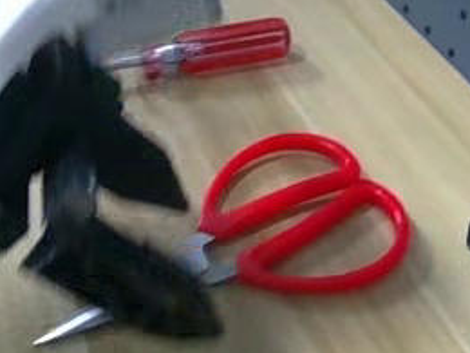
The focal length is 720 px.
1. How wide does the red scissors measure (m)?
0.090
